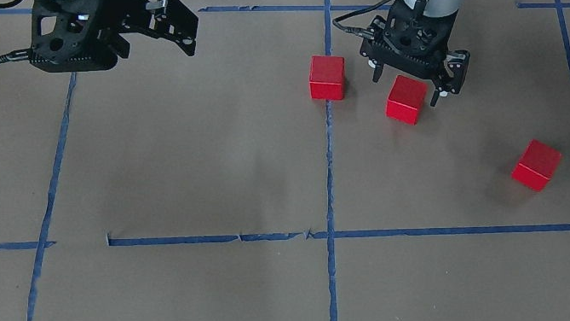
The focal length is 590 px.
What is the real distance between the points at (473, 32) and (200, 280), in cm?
58.5
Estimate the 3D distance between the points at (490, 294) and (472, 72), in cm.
36.1
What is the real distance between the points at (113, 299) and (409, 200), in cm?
42.6
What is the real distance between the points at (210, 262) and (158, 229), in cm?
8.9
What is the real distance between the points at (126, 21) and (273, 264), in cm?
36.3
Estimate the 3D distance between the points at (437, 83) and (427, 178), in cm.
14.8
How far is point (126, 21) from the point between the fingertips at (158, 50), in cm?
9.5
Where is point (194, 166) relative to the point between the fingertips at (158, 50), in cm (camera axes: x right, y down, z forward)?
1.0, 14.9, 11.9
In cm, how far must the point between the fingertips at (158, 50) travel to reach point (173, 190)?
20.6
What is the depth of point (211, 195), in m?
0.85
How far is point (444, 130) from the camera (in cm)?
91.4
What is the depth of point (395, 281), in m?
0.81
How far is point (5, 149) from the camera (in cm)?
86.9
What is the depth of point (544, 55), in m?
0.97
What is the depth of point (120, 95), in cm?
91.1
